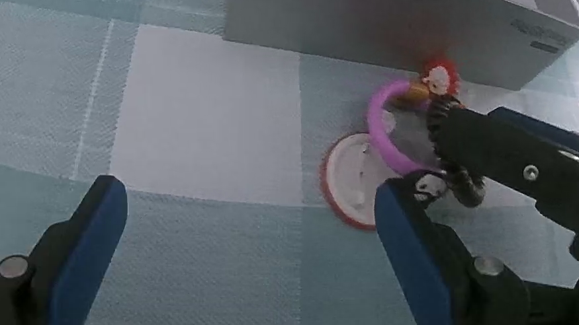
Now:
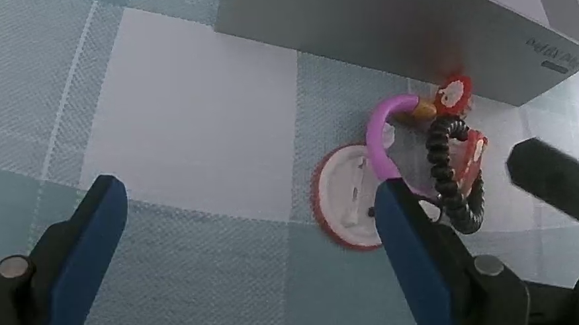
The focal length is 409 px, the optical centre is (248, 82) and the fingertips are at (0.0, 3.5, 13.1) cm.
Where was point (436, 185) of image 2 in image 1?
[439, 162]
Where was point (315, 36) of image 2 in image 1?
[316, 37]
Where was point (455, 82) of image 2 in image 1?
[438, 68]
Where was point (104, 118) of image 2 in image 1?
[126, 121]
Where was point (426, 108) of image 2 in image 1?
[419, 91]
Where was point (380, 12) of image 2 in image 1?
[370, 9]
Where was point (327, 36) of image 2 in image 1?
[327, 37]
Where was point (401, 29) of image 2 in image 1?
[395, 25]
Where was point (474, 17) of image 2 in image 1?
[465, 8]
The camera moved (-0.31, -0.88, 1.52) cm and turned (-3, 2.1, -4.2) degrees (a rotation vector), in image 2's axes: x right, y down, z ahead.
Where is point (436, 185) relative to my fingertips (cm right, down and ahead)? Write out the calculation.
In image 1: (439, 162)
Lens distortion: large, but it mostly cancels out here
With the camera's turn undone = (439, 162) rotated by (3, -2.1, 4.2) degrees = (414, 152)
Parallax in y = 152 - 185 = -33 px
Pixels from centre = 152 - 82 = 70 px
Depth = (focal length * move down - pixels from centre * move ahead) / parallax = (409 * (-0.88) - 70 * 1.52) / (-33) = (-359.92 - 106.4) / (-33) = -466.32 / (-33) = 14.1 cm
Right of the camera ~ 7.2 cm
Down from the camera ~ 4.0 cm
From the fingertips = (right, down, depth) - fingertips = (7.2, 4.0, 14.1) - (0.0, 3.5, 13.1) = (7.2, 0.5, 1.0) cm
Between the fingers? no
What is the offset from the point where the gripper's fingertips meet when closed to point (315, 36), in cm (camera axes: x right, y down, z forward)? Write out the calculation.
In image 1: (316, 37)
Lens distortion: small
With the camera's turn undone = (316, 37) rotated by (3, -2.1, 4.2) degrees = (305, 20)
Parallax in y = 20 - 36 = -16 px
Pixels from centre = 20 - 82 = -62 px
Depth = (focal length * move down - pixels from centre * move ahead) / parallax = (409 * (-0.88) - (-62) * 1.52) / (-16) = (-359.92 - (-94.24)) / (-16) = -265.68 / (-16) = 16.6 cm
Right of the camera = (x - centre x) * depth / focal length = (315 - 248) * 16.6 / 409 = 2.7 cm
Down from the camera = (y - centre y) * depth / focal length = (36 - 82) * 16.6 / 409 = -1.9 cm
From the fingertips = (right, down, depth) - fingertips = (2.7, -1.9, 16.6) - (0.0, 3.5, 13.1) = (2.7, -5.4, 3.5) cm
Between the fingers? no
